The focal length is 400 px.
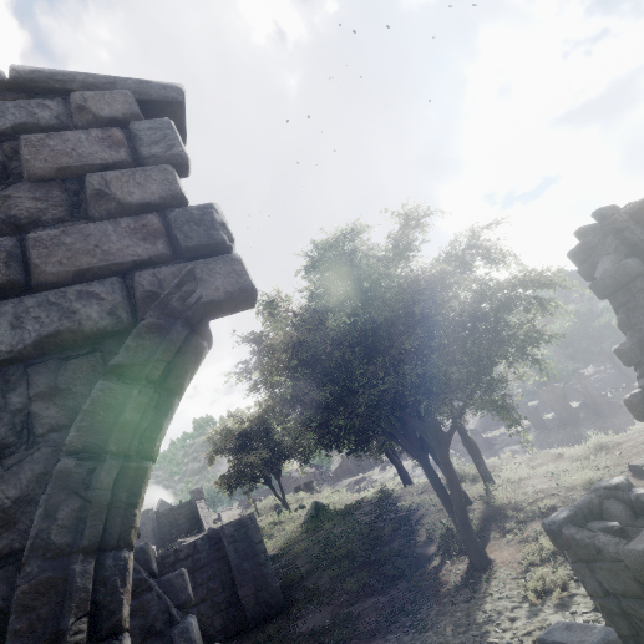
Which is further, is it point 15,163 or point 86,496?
point 15,163

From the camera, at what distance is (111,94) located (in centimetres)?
282

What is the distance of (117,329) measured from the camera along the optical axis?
1.95 m

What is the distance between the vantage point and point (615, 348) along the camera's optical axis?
24.8 ft

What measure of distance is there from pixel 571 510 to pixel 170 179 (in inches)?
266

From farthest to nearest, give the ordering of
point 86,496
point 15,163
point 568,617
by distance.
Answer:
point 568,617 → point 15,163 → point 86,496

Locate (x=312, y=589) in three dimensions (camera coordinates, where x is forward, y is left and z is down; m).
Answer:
(13.91, 0.41, 9.21)

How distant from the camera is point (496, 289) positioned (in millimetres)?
8516

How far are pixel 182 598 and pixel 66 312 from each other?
12.6 ft

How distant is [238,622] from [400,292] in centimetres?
1200

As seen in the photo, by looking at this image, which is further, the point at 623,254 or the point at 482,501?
the point at 482,501

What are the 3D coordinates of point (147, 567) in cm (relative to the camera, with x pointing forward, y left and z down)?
(432, 194, 271)

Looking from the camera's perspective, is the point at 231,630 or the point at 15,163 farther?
the point at 231,630

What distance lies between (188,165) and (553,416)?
204ft

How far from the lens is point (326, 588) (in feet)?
44.1

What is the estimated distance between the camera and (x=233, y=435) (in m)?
30.1

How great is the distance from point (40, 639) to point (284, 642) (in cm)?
1248

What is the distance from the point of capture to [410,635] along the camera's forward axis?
9.07 metres

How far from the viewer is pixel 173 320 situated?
80.0 inches

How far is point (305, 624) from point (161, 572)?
524 centimetres

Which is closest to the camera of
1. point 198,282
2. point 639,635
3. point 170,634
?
point 198,282

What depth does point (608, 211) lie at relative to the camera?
340 inches

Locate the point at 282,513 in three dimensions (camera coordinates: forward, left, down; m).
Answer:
(28.51, 2.96, 13.64)
